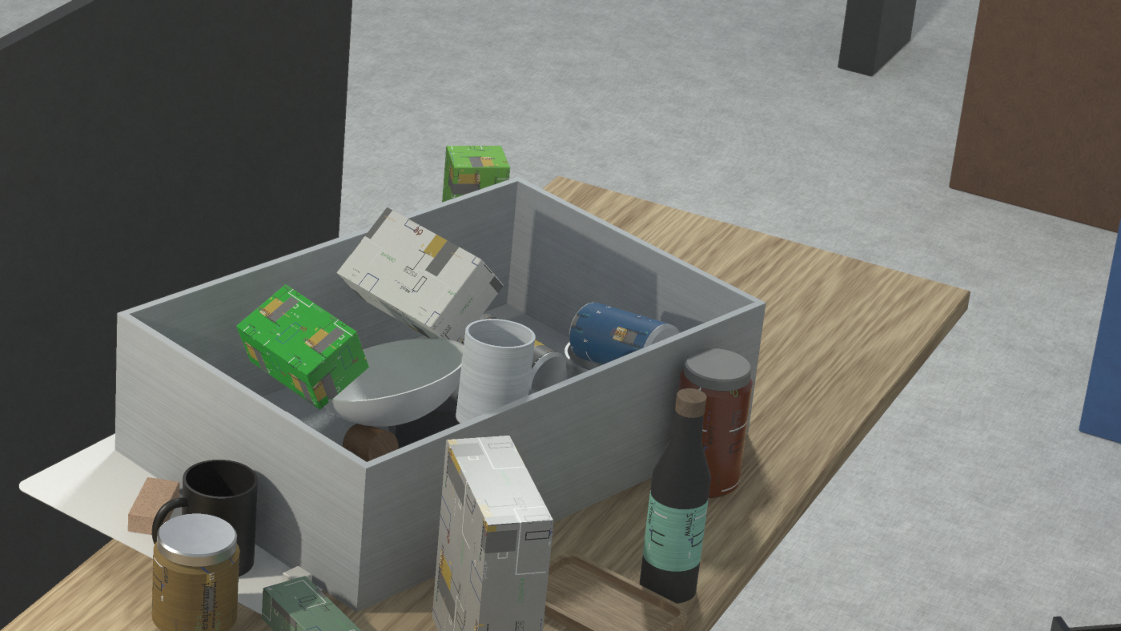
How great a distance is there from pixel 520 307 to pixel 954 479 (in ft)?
4.936

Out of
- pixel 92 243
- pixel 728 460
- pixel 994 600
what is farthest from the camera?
pixel 994 600

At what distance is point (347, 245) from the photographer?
10.689ft

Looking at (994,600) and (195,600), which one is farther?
(994,600)

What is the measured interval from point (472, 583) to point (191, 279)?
1.091 meters

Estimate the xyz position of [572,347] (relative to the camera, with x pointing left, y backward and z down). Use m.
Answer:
(-0.013, -3.231, 0.037)

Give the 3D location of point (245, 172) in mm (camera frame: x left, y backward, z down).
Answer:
(415, -3758, -188)

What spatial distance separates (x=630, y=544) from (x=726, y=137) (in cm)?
298.6

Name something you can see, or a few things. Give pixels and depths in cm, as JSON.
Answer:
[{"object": "box", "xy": [303, 346], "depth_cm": 302.1}, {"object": "mug", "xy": [494, 366], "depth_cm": 296.3}]

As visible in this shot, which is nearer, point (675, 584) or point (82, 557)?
point (675, 584)

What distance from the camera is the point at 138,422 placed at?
10.108 feet

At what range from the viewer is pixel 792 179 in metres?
5.800

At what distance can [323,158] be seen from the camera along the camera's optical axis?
3960mm

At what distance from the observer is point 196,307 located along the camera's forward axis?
312.1 cm

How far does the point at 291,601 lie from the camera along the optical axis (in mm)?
2831

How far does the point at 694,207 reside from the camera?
18.511 ft

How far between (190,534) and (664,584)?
495mm

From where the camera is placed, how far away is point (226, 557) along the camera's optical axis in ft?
9.163
